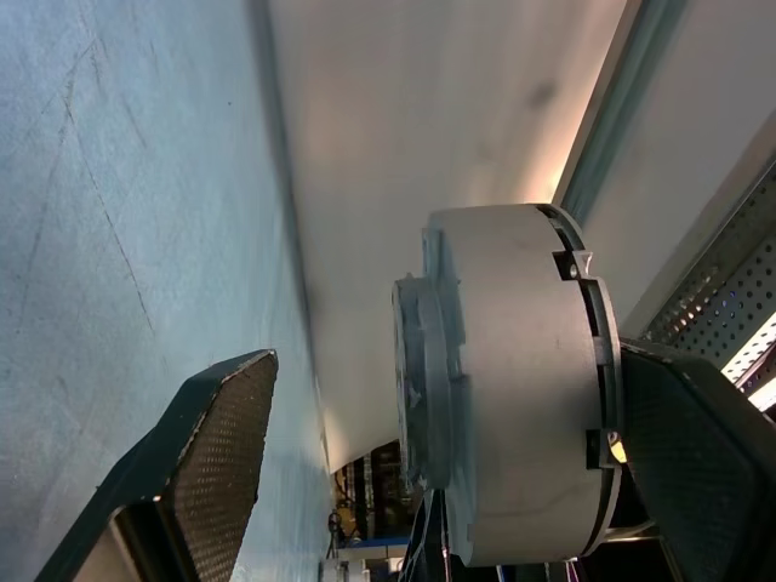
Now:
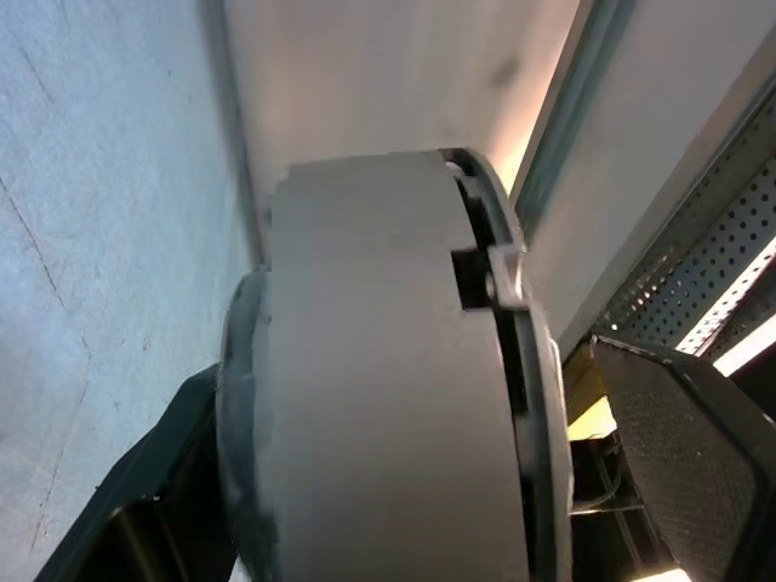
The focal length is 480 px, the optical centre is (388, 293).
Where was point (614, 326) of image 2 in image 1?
hidden
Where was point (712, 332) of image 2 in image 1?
[761, 355]
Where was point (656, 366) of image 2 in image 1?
on the gripper
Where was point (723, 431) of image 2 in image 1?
on the gripper
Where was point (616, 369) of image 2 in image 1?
on the gripper
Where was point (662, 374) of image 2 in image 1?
on the gripper
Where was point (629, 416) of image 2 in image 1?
on the gripper
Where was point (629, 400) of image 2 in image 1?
on the gripper
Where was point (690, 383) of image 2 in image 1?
on the gripper
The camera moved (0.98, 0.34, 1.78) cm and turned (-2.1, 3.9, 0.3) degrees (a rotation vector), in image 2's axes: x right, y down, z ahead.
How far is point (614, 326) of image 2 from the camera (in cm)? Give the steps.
Match in image 1: hidden, so can't triangulate
Depth ≈ 83.8 cm
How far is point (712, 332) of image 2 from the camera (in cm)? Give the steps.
Match in image 1: (761, 355)
Lens distortion: small
With the camera's turn undone = (761, 355) rotated by (2.1, -3.9, -0.3) degrees = (710, 333)
Disparity in x = 710 − 712 = -2 px, too small to triangulate
Depth ≈ 75.5 cm
